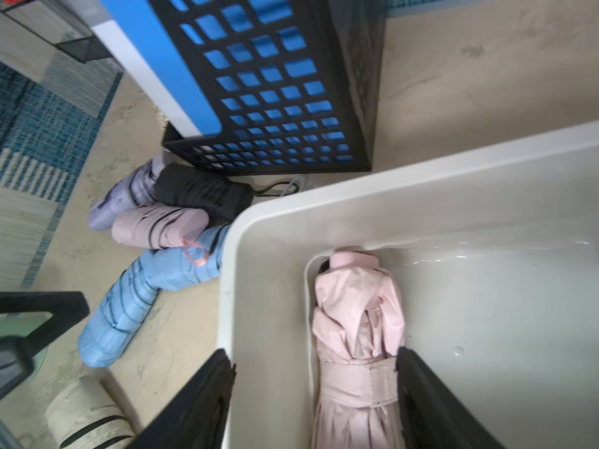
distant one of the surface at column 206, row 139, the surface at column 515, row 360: surface at column 206, row 139
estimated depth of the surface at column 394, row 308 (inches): 8.1
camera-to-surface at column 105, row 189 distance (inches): 21.0
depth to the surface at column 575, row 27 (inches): 9.8
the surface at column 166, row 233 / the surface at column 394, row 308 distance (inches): 11.4
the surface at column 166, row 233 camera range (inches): 13.3
